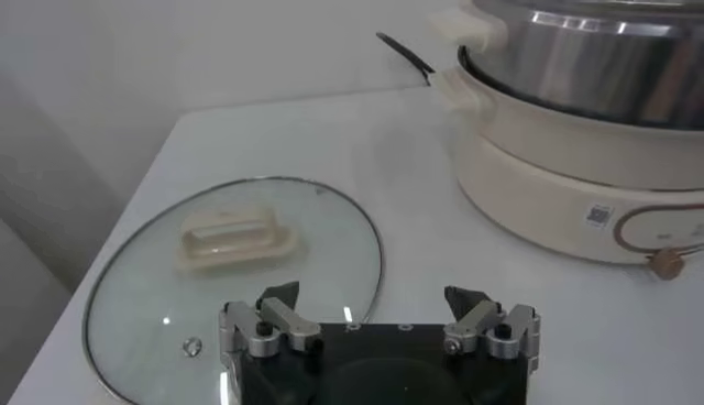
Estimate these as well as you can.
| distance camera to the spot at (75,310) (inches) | 13.2 |
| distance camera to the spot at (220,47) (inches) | 23.0 |
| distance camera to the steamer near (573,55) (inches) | 9.9 |
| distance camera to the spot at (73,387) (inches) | 11.0 |
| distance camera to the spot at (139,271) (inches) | 14.2 |
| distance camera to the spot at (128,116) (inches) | 25.0 |
